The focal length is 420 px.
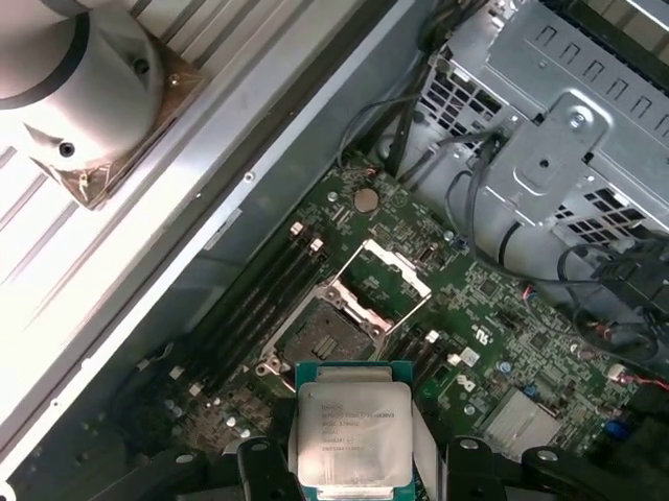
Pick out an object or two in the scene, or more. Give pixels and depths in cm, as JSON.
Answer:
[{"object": "cpu cover", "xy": [396, 280], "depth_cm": 33.9}]

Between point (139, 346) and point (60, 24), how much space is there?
8.25 inches

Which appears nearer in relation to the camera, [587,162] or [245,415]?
[587,162]

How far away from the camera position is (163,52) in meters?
0.369

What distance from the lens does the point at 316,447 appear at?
154 millimetres

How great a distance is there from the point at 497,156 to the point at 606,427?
0.236m

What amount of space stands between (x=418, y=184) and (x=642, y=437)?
250 millimetres

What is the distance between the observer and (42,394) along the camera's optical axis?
0.621 feet

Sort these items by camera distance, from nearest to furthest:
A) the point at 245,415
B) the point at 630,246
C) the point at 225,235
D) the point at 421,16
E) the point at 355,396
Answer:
the point at 355,396 → the point at 225,235 → the point at 421,16 → the point at 630,246 → the point at 245,415

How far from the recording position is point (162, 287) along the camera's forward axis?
192 millimetres

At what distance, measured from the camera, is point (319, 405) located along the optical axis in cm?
15.5

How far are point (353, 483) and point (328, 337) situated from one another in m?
0.182

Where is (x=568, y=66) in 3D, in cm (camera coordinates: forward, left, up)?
(26.6, -15.3, 12.3)

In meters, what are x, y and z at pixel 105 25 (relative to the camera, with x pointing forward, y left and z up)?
(0.306, 0.169, 0.172)

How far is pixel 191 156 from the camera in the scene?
0.373 m

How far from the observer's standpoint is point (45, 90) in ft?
0.913

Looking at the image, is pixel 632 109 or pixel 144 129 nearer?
pixel 632 109

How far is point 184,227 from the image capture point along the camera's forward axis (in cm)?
19.4
